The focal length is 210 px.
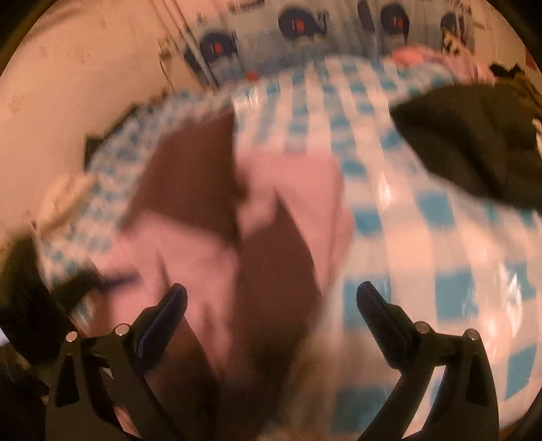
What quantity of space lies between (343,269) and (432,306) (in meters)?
0.108

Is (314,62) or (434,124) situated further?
(314,62)

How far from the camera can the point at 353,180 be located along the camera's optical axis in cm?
29.8

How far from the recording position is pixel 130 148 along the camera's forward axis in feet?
2.520

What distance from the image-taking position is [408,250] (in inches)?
7.51

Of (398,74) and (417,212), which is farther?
(398,74)

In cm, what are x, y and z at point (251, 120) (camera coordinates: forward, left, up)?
(63.9, 7.0, 36.0)

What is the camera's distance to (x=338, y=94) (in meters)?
0.518

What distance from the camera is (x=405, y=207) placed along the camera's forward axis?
224 mm

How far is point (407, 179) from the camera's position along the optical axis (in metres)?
0.249

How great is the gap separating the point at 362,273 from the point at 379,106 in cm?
49.0

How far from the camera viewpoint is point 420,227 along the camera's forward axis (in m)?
0.198

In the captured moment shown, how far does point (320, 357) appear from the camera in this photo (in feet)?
0.546

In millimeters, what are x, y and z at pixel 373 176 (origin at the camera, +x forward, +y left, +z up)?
(284, -154, 77)

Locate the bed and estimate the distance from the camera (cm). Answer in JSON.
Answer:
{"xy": [423, 237], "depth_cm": 18.9}

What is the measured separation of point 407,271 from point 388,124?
36.7 centimetres

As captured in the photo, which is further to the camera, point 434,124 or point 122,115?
point 122,115

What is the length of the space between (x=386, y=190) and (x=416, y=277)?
133 mm
